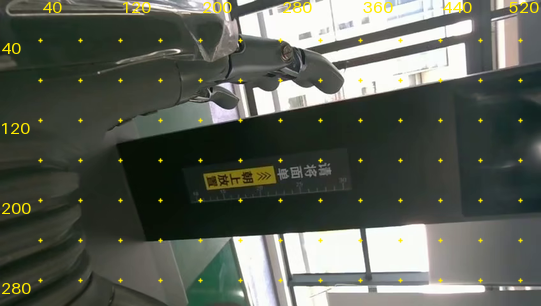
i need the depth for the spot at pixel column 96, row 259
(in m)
approximately 0.338 m
